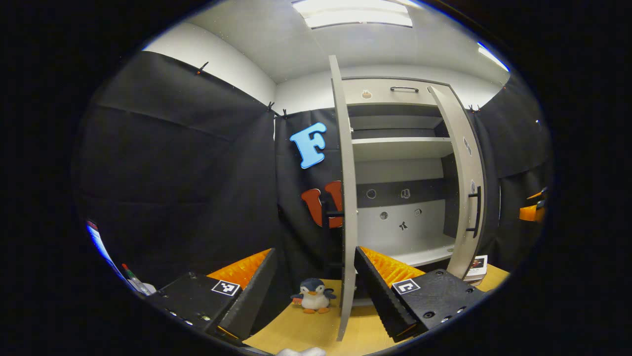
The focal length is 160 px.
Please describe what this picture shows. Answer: The picture shows a wide-angle view from a gripper with two orange-lined jaws, facing an open pale cabinet with a plush penguin beside it and dark fabric covering the surrounding walls.
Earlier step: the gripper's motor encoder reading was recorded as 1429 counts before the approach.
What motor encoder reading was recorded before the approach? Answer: The recorded motor encoder reading was 1429 counts.
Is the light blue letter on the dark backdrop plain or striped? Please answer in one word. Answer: Plain
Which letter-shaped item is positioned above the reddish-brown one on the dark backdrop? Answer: The light blue letter F is above the reddish-brown item.
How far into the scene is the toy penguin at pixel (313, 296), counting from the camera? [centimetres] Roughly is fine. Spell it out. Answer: Fifty-three centimetres.
